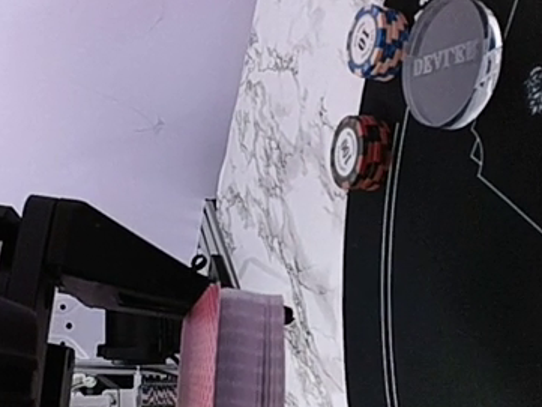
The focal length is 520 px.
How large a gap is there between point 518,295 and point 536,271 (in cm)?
1.2

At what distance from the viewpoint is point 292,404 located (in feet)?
1.206

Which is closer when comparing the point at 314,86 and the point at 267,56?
the point at 314,86

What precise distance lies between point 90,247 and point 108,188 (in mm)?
590

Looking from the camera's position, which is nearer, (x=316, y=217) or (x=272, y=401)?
(x=272, y=401)

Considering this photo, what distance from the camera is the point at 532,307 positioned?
16.2cm

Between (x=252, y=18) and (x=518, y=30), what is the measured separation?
481mm

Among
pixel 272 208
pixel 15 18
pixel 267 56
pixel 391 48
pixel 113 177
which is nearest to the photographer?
pixel 391 48

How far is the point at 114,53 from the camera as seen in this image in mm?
602

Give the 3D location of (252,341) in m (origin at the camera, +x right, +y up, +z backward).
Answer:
(-0.004, -0.029, -0.104)

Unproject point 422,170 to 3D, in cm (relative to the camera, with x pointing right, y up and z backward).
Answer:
(7.1, 1.6, -23.4)

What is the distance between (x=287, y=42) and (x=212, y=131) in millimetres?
264

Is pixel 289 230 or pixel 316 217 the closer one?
pixel 316 217

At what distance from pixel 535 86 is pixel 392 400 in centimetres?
16.2

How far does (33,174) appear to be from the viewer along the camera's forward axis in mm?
661

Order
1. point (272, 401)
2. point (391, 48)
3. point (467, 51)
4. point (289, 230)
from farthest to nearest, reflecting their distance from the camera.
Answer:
point (289, 230)
point (391, 48)
point (467, 51)
point (272, 401)

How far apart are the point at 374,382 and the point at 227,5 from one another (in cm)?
48.9

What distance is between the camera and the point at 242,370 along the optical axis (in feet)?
0.333

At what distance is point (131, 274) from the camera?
13.8 centimetres

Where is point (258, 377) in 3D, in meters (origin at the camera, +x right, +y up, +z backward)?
(-0.002, -0.036, -0.102)

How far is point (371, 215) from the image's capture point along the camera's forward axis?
0.278 metres

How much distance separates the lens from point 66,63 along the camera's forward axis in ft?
1.951

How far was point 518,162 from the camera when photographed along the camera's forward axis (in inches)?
6.88
